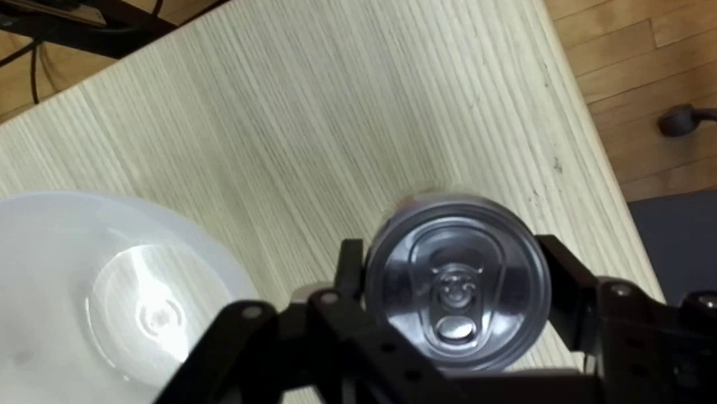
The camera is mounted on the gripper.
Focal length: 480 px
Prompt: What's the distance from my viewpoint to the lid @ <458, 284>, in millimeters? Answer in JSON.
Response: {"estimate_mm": 148}

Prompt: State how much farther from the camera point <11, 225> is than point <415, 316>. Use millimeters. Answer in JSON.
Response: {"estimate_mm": 115}

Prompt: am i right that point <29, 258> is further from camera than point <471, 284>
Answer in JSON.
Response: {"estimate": true}

